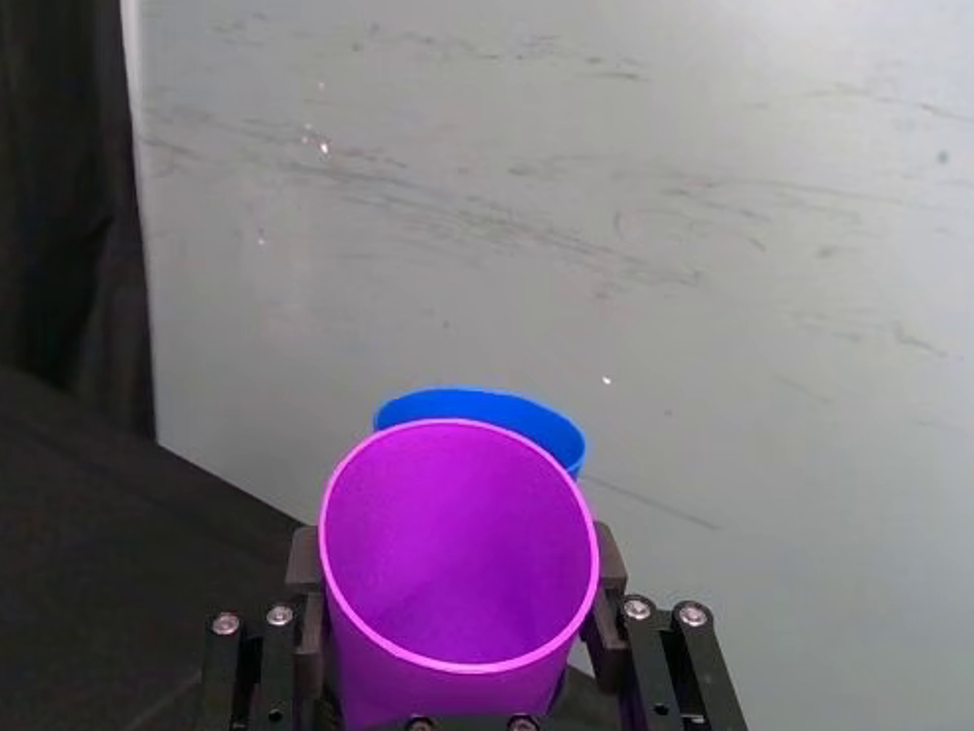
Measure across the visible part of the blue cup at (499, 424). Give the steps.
Physical size ≈ 6.1 cm
Opposite edges: (395, 399), (585, 446)
Apparent size = √((585 - 395)² + (446 - 399)²) = 196 px
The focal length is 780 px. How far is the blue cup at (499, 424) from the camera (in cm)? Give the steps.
Depth = focal length · physical size / apparent size = 780 · 6.1 / 196 = 24.3 cm
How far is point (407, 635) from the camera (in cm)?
18.3
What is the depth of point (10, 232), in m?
0.84
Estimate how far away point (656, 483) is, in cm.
62.3
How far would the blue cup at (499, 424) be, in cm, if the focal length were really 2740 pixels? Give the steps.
Depth = focal length · physical size / apparent size = 2740 · 6.1 / 196 = 85.3 cm
